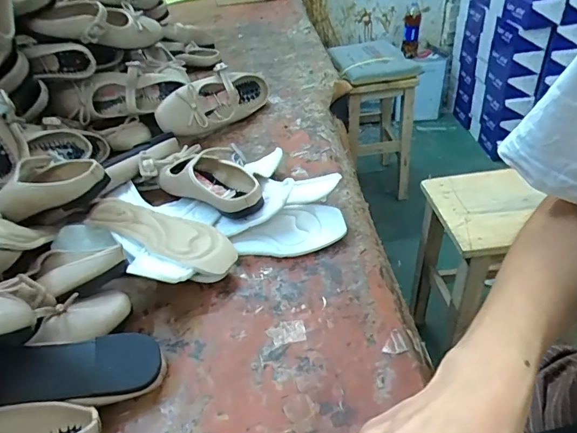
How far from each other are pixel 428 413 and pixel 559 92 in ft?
0.732

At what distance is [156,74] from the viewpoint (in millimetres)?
805

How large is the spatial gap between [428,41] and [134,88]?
1789mm

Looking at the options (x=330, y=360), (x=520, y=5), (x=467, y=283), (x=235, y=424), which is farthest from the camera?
(x=520, y=5)

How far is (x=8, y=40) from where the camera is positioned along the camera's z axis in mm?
603

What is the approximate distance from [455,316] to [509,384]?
2.368 feet

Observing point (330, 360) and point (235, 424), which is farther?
point (330, 360)

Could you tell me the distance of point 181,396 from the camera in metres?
0.400

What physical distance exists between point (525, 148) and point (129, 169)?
51.8 centimetres

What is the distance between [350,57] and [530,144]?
131.8 cm

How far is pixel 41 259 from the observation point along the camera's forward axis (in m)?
0.502

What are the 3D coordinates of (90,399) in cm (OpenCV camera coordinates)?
(-17.4, 16.1, 38.0)

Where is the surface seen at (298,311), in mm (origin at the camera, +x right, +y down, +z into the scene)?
(11, 103, 465)

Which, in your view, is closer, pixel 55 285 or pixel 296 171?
pixel 55 285

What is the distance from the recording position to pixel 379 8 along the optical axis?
2109 millimetres

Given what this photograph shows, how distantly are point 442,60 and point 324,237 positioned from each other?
1.973m

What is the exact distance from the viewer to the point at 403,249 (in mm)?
1532

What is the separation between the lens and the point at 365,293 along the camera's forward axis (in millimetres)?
476

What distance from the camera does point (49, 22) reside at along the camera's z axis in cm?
70.5

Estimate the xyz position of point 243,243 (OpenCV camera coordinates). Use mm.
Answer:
(-58, 34, 550)

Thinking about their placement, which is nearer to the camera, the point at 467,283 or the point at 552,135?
the point at 552,135

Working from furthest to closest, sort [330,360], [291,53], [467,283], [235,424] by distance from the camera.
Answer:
[291,53] > [467,283] > [330,360] > [235,424]

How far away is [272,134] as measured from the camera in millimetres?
776
